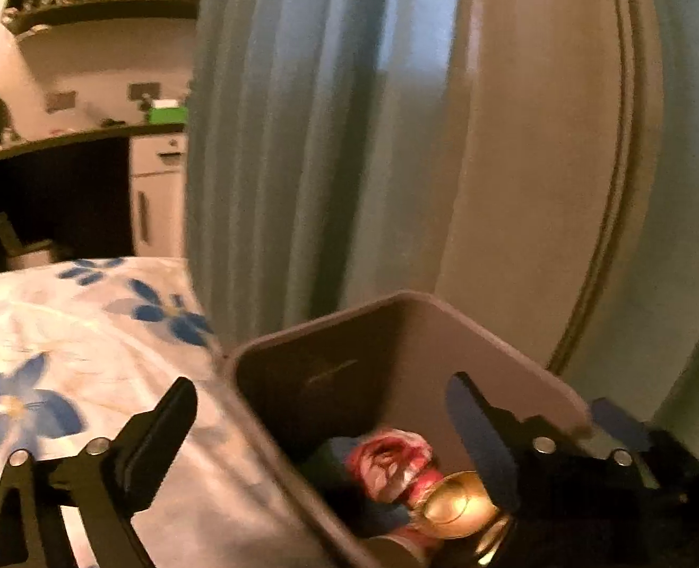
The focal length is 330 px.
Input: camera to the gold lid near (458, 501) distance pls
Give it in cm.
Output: 22.3 centimeters.
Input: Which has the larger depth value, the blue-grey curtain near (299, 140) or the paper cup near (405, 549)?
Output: The blue-grey curtain.
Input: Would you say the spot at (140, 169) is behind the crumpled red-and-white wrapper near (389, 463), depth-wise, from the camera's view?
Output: Yes.
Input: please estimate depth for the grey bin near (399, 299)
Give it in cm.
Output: 32.6 centimeters.
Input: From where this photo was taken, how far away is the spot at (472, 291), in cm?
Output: 39.1 centimeters.
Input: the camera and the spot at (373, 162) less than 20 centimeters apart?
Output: No.
